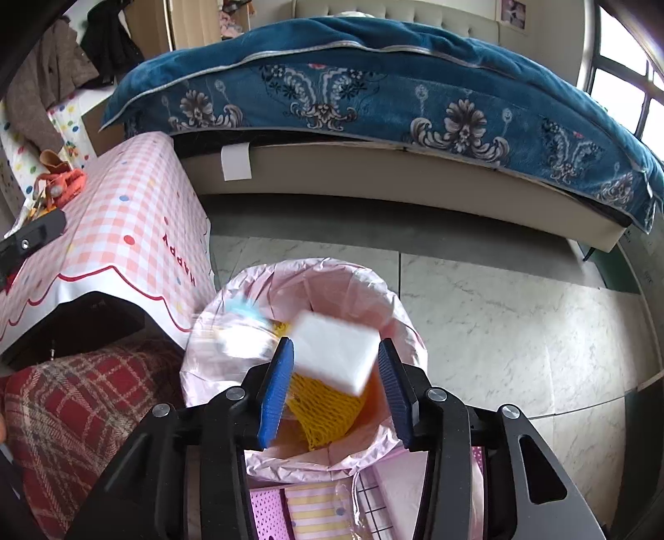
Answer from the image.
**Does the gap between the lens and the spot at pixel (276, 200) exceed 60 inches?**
no

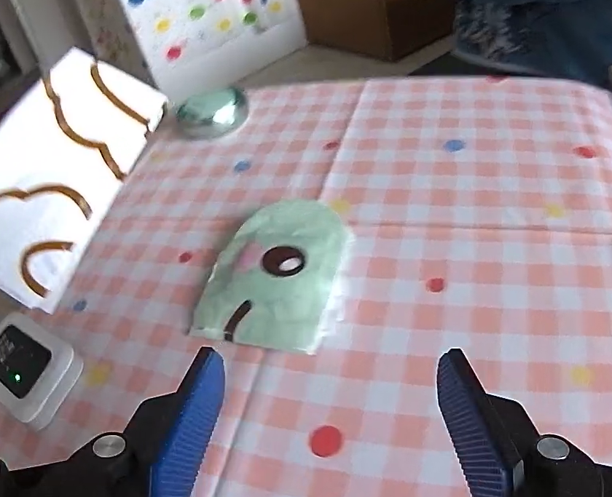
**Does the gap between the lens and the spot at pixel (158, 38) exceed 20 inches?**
yes

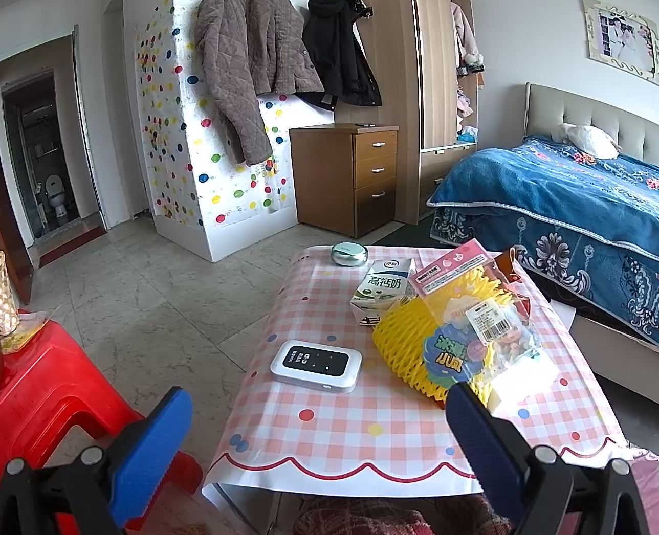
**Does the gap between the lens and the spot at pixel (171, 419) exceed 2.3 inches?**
yes

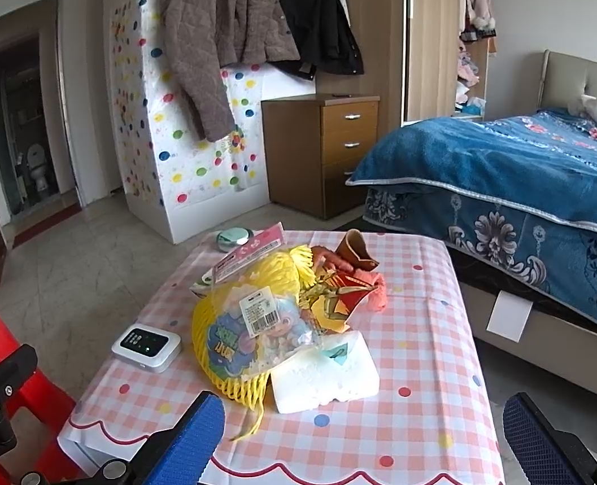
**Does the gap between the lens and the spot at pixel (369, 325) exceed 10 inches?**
yes

